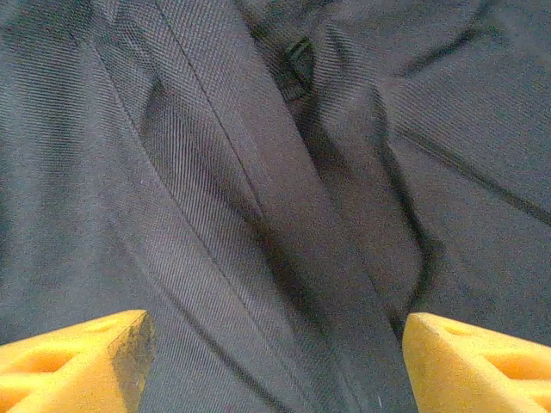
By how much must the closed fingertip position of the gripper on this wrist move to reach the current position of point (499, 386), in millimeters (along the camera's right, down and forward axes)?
(37, -3, -37)

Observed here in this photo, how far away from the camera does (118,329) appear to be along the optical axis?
0.256ft

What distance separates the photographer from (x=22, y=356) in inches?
2.65

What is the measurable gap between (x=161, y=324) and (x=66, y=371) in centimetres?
10.0

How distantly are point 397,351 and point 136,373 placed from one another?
0.107 meters

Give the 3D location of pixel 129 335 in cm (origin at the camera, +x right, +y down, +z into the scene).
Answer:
(-3.4, 3.1, 8.0)

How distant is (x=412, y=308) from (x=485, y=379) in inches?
3.74

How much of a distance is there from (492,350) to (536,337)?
0.104 metres

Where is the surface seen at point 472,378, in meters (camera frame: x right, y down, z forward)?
(0.037, 0.032, 0.063)

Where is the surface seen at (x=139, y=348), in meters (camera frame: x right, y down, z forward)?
(-0.035, 0.036, 0.086)

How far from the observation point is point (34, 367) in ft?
0.230

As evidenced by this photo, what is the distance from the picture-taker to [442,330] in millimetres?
78

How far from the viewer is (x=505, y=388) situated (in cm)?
5.7

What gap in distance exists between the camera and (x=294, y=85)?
5.36 inches

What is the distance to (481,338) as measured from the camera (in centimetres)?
7.4

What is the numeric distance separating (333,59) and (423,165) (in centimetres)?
5.4

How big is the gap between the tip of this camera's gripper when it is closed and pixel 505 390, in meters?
0.053

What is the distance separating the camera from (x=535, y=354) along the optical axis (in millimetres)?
68

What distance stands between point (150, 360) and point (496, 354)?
0.085 meters

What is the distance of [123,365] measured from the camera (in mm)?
78
